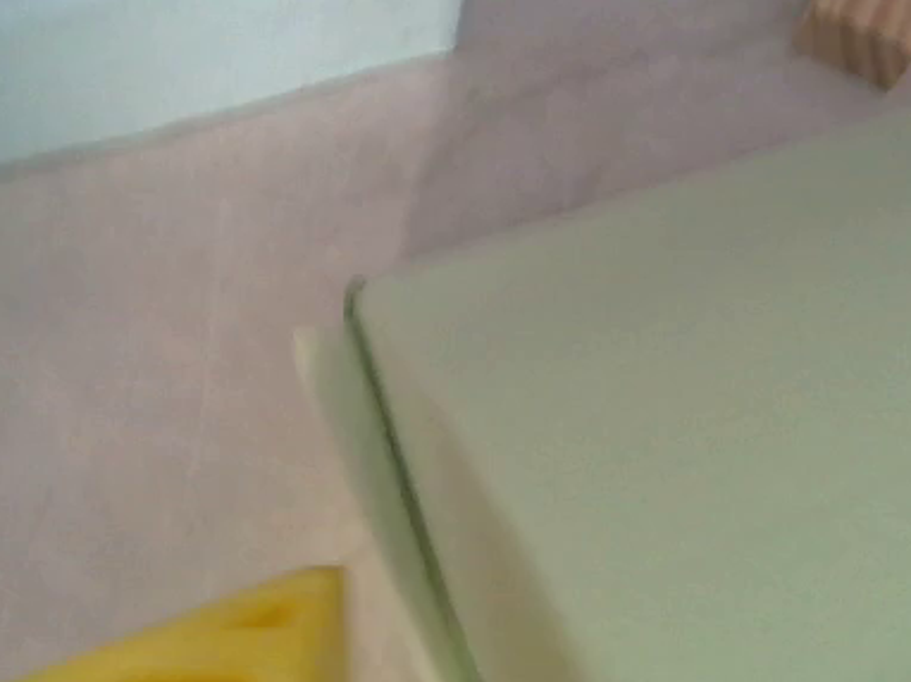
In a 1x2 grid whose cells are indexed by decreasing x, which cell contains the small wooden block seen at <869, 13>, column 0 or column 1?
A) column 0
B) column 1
A)
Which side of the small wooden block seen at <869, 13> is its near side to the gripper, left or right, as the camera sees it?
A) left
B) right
A)
